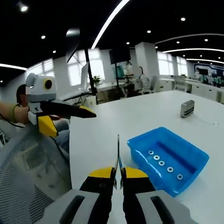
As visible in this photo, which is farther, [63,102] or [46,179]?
[63,102]

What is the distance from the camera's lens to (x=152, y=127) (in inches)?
13.90

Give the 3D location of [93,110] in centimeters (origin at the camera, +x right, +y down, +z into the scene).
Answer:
(-12.4, -1.2, 65.9)

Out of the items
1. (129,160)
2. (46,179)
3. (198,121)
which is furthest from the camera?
(198,121)

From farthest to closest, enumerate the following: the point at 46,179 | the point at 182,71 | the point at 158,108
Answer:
the point at 182,71, the point at 158,108, the point at 46,179

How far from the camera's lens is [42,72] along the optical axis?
10.873 feet

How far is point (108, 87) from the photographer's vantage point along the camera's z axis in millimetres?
2117

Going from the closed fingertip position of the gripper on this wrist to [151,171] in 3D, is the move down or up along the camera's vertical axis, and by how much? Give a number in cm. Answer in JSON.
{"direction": "down", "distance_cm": 4.1}

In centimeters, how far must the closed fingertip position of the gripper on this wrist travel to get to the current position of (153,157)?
13.8

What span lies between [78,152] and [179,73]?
6.92m

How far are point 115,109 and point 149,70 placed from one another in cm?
371.6

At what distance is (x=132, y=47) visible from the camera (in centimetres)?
410.8

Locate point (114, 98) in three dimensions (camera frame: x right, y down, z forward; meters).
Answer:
(0.072, -0.383, 2.822)

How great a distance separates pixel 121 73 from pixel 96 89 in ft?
3.58

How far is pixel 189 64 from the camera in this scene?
4.84m

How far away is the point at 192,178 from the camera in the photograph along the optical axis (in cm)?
9.0

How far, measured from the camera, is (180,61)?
469.6 cm

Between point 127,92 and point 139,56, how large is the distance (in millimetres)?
2408

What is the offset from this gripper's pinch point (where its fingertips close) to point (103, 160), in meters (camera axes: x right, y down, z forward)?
(-0.034, 0.057, 0.118)

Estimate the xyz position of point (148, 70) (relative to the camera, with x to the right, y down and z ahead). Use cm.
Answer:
(145.6, -172.9, 356.6)

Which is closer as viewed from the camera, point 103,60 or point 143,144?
point 143,144

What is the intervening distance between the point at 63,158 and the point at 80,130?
0.17 m

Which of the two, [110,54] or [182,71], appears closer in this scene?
[110,54]

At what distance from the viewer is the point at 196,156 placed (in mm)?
138

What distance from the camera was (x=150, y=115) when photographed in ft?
1.51

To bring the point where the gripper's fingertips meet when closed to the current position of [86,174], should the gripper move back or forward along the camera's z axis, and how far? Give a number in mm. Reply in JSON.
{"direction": "forward", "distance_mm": 79}

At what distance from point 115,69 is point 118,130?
178.2 cm
